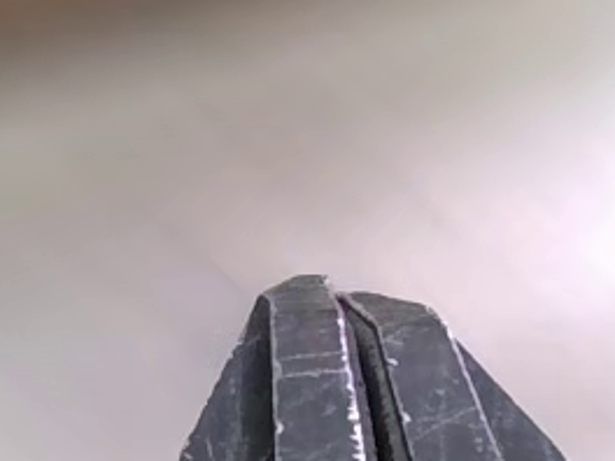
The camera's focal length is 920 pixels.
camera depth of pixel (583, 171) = 0.134m.
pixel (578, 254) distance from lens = 0.128m.
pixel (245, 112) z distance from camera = 0.122m.
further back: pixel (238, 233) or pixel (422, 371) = Pixel (238, 233).
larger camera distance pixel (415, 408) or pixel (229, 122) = Pixel (229, 122).
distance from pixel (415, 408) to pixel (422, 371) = 0.005m.
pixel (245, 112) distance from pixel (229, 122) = 0.003m.
